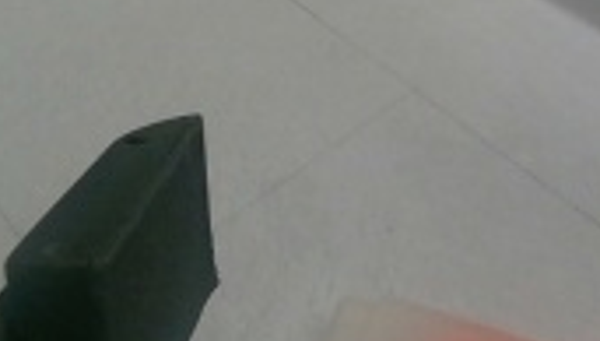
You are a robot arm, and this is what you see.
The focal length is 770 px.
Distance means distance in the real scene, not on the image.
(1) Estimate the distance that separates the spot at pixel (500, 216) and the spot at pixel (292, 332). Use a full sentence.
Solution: The real-world distance between the spot at pixel (500, 216) and the spot at pixel (292, 332) is approximately 51 mm.
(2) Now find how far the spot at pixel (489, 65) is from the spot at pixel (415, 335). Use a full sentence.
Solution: The straight-line distance between the spot at pixel (415, 335) and the spot at pixel (489, 65) is 86 mm.
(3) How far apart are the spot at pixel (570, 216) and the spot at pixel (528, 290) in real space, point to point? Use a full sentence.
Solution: Taking depth into account, the spot at pixel (570, 216) and the spot at pixel (528, 290) are 22 mm apart.
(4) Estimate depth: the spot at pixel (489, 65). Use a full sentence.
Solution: The camera sees the spot at pixel (489, 65) at a depth of 193 mm.
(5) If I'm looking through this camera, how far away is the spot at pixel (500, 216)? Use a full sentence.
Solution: In this image, the depth of the spot at pixel (500, 216) is roughly 164 mm.
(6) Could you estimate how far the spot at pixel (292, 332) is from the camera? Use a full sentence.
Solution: As far as I can tell, the spot at pixel (292, 332) is 150 mm from the camera.
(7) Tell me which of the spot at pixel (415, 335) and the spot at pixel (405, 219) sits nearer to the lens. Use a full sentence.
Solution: Between the spot at pixel (415, 335) and the spot at pixel (405, 219), the one more in the foreground is the spot at pixel (415, 335).
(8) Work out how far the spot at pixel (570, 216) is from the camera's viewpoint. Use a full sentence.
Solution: The spot at pixel (570, 216) has a depth from the camera of 163 mm.
